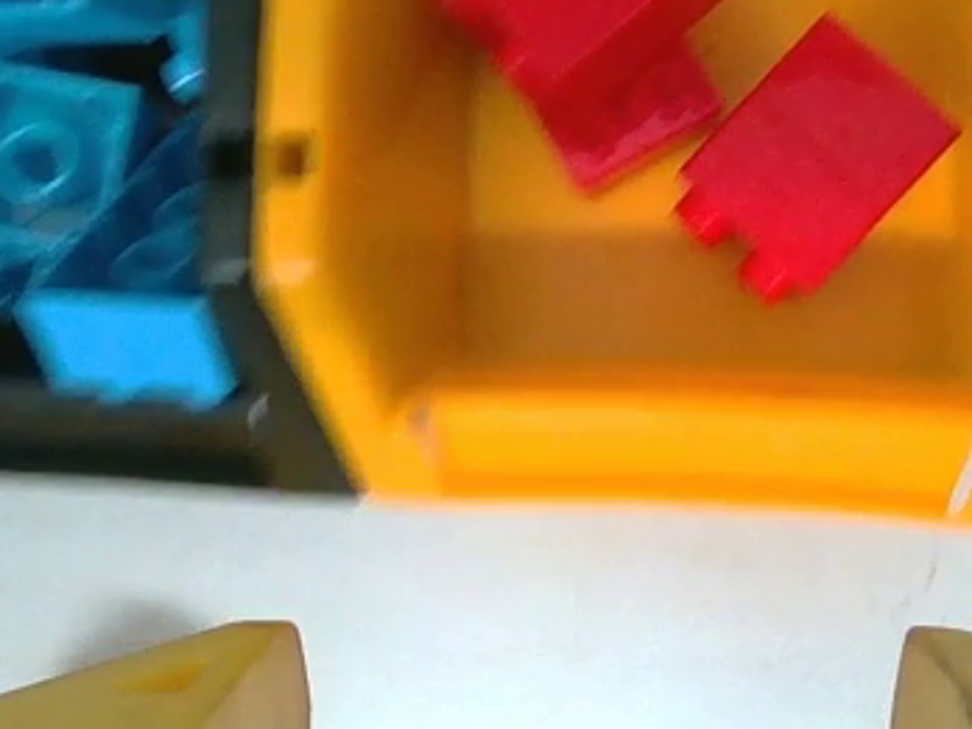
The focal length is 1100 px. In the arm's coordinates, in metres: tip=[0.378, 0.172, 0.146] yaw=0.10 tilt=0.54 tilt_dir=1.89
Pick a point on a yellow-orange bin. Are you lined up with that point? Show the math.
Yellow-orange bin: pixel (649, 442)
Going straight down, the gripper lands at: (674, 514)
Gap right in the image ≈ -0.004 m
Gap up in the image ≈ 0.013 m
Image right, in the arm's axes = (cos(yaw), sin(yaw)) = (cos(0.10), sin(0.10)) = (0.995, 0.100)
Image up, in the arm's axes = (-sin(yaw), cos(yaw)) = (-0.100, 0.995)
Move = gap right * image right + gap up * image up = -0.004 * (0.995, 0.100) + 0.013 * (-0.100, 0.995) = (-0.005, 0.013) m
New position = tip + move = (0.378, 0.172) + (-0.005, 0.013) = (0.373, 0.185) m
Distance to move = sqrt((-0.005)^2 + 0.013^2) = 0.014 m
Lined up (within 0.02 m)? 0.014 < 0.02, so yes
